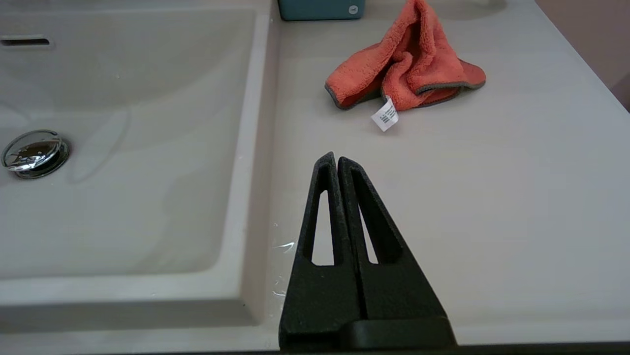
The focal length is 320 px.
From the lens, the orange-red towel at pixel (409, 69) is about 31 cm away.
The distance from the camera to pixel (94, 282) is 19 cm.
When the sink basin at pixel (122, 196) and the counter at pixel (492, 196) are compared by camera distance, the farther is the sink basin.
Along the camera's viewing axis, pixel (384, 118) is 30 cm out.
